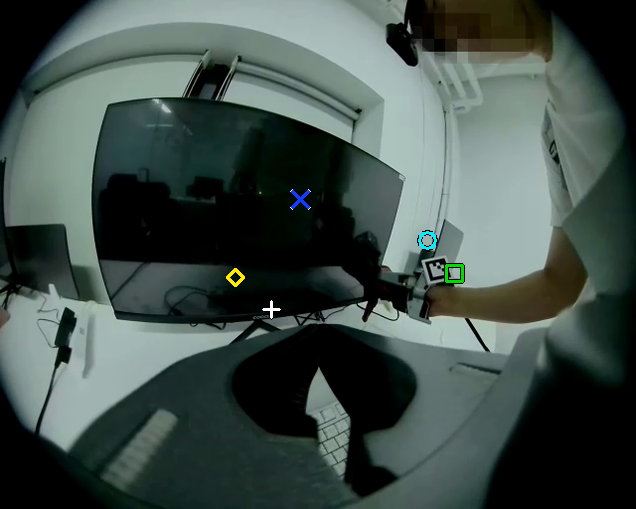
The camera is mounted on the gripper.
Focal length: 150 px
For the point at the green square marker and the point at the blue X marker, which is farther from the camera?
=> Between the point at the green square marker and the point at the blue X marker, the one lying at greater depth is the point at the green square marker.
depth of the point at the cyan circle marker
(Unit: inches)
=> From the viewpoint of this photo, the point at the cyan circle marker is 47.3 in away.
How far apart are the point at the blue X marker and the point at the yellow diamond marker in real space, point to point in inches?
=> A straight line from the point at the blue X marker to the point at the yellow diamond marker would be 6.6 in long.
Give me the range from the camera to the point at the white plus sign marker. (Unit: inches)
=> The point at the white plus sign marker has a depth from the camera of 11.1 in.
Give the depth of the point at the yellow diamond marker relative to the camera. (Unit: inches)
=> The point at the yellow diamond marker sits 9.0 in from the camera.
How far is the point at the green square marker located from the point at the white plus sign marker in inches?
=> Going straight from the point at the green square marker to the point at the white plus sign marker covers 74.5 in.
